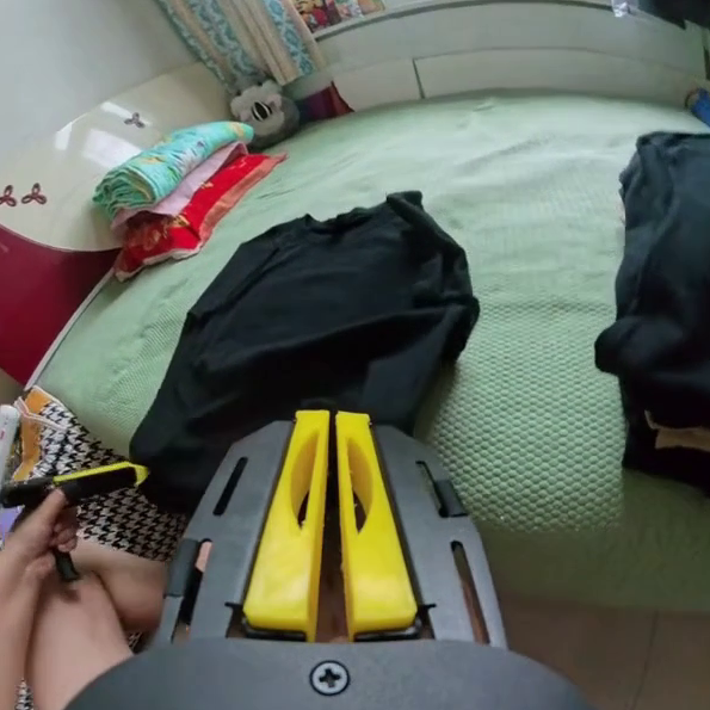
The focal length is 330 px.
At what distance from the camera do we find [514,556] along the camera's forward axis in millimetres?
265

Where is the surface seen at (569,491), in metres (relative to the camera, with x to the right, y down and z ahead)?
(0.200, 0.114, 0.253)

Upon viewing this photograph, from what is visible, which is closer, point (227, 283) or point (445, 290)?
point (445, 290)

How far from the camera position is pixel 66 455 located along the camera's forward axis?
0.647 metres

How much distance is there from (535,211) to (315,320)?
0.422m

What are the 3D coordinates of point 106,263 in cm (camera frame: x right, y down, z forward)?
(-97.0, -41.4, 111.3)

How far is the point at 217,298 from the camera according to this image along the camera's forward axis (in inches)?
25.81

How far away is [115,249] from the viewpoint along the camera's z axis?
3.742ft

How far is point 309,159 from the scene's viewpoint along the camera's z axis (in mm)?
1233

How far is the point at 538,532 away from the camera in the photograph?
9.96 inches

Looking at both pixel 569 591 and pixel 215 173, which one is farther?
pixel 215 173

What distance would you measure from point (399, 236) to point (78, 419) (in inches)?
34.36

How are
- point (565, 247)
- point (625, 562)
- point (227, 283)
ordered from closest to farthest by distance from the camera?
point (625, 562)
point (565, 247)
point (227, 283)

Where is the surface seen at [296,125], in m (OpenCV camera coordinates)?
(-0.315, -1.331, 1.712)

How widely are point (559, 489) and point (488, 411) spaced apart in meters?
0.107

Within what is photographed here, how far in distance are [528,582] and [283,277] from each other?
0.605 m

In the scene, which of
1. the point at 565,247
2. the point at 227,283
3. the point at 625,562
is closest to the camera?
the point at 625,562

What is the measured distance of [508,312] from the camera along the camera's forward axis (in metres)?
0.404

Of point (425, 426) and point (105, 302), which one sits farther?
point (105, 302)

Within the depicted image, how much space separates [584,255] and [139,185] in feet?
4.083

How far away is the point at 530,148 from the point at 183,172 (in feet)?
3.596

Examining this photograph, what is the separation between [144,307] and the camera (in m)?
0.853

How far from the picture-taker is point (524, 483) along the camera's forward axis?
274 millimetres
